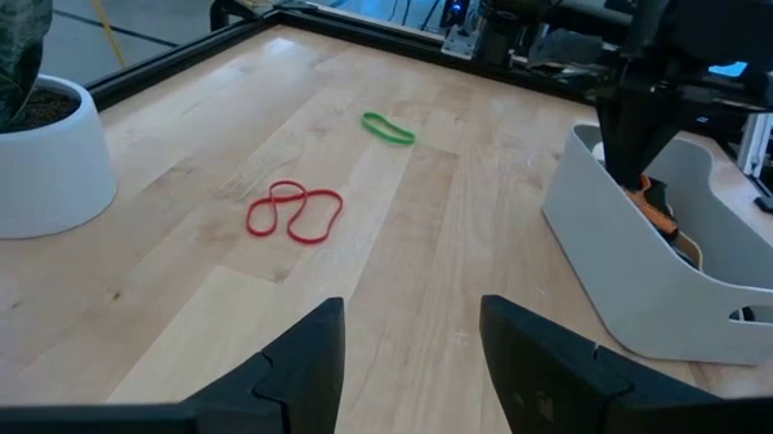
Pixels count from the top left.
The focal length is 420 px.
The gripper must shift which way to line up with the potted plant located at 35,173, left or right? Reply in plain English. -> The potted plant located at 35,173? left.
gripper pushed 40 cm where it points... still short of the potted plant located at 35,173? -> nope
